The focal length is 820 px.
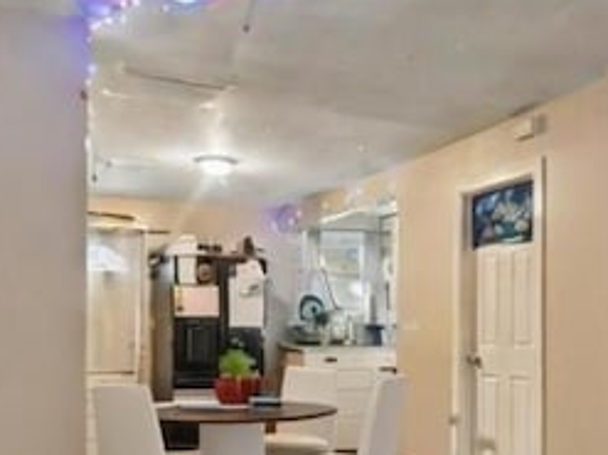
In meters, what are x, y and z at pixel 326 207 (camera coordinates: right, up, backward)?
(0.22, 0.17, -7.83)

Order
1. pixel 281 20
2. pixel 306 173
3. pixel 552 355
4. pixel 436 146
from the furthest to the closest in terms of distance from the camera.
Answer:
pixel 306 173 → pixel 436 146 → pixel 552 355 → pixel 281 20

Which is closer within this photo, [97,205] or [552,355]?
[552,355]

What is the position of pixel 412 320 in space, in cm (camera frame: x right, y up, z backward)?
(82, -71, -609)

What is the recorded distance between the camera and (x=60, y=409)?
388cm

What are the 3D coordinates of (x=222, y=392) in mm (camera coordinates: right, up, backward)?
(-452, -929, -4526)

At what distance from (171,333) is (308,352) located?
1.28m

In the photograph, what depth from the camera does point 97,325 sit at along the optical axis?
6.45 metres

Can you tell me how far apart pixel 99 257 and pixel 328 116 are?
2.44 m

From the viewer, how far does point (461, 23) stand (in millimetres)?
3665

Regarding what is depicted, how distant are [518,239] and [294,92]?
5.41ft

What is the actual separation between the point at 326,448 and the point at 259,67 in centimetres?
225

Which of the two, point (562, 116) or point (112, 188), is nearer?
point (562, 116)

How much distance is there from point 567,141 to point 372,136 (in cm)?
150

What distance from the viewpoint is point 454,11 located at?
354 centimetres

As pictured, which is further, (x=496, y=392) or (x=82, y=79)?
(x=496, y=392)

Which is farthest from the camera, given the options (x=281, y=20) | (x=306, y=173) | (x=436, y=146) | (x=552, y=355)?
(x=306, y=173)

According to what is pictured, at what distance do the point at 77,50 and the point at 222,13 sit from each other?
844 millimetres

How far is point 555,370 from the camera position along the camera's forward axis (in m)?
4.46

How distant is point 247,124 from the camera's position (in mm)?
5377

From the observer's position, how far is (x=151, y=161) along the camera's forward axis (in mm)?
6361

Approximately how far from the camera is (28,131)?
3.99m

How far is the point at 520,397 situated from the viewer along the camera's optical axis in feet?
16.0
